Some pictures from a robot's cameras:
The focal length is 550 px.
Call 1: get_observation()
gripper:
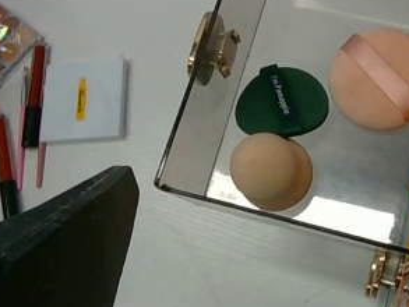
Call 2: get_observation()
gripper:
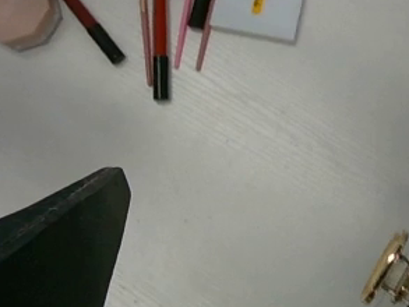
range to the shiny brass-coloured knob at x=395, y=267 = 26.7 cm
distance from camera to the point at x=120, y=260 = 47.6 cm
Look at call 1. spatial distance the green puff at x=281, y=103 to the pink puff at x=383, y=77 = 5.7 cm
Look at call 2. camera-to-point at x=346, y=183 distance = 45.0 cm
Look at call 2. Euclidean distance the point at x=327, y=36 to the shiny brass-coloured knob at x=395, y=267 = 25.3 cm
